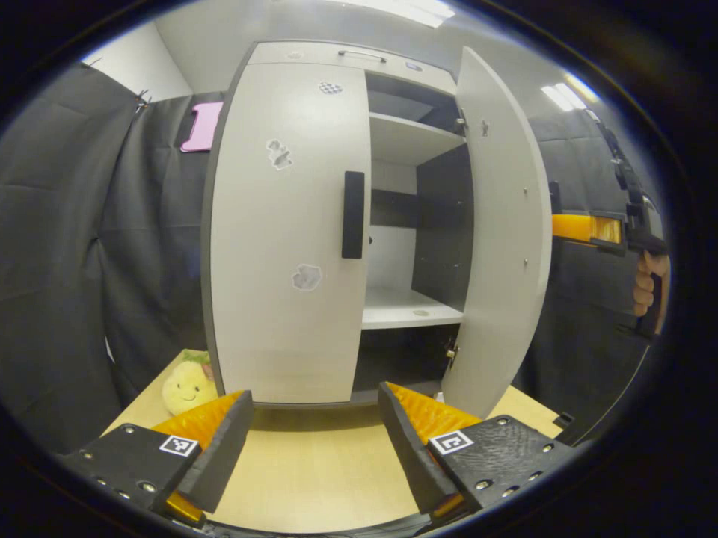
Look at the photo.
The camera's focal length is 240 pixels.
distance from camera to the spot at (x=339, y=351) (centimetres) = 41.1
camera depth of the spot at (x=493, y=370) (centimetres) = 39.9
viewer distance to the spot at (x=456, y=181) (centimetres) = 52.4
